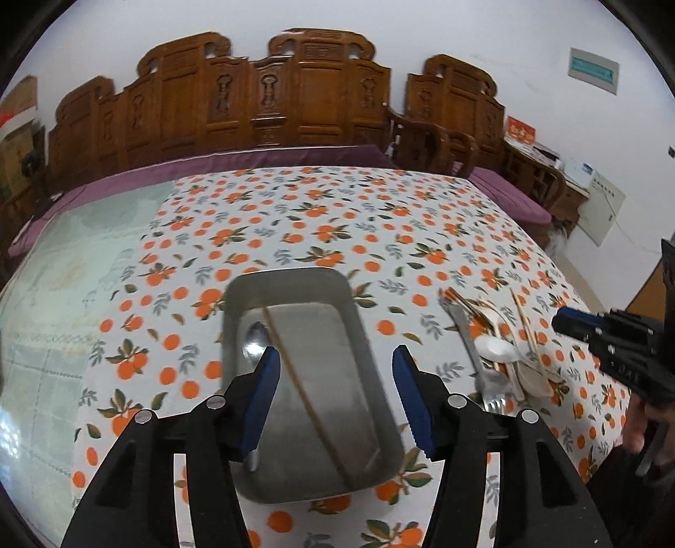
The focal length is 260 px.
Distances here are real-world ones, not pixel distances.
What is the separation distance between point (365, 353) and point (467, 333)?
0.15m

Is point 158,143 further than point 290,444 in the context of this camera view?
Yes

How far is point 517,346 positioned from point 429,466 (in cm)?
20.5

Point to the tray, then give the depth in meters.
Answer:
(357, 321), 0.237 meters

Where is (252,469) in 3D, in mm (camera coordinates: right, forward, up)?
(-70, 168, -152)

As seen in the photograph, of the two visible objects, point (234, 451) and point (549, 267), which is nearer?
point (234, 451)

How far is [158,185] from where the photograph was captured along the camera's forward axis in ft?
1.70

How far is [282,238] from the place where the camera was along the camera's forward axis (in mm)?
385

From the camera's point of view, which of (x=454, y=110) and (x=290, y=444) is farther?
(x=454, y=110)

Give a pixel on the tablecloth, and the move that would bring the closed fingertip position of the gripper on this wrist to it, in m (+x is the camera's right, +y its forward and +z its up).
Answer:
[321,219], offset (-0.027, 0.303, 0.149)

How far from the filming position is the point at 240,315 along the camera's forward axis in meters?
0.27

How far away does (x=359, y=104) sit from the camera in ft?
3.42

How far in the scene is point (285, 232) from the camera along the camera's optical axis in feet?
1.30

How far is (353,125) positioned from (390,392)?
1.24 metres

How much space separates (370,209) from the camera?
0.48m

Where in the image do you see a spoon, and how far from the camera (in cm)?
[256, 337], 24.2 cm

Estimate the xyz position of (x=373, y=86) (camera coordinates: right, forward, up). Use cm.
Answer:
(18.2, 99.7, 99.9)

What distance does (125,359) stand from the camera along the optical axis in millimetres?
214

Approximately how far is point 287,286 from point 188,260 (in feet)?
0.58

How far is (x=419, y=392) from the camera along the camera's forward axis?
86 mm

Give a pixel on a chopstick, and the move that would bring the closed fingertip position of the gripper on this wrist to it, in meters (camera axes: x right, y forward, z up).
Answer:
[295, 382], offset (-0.038, 0.100, -0.055)
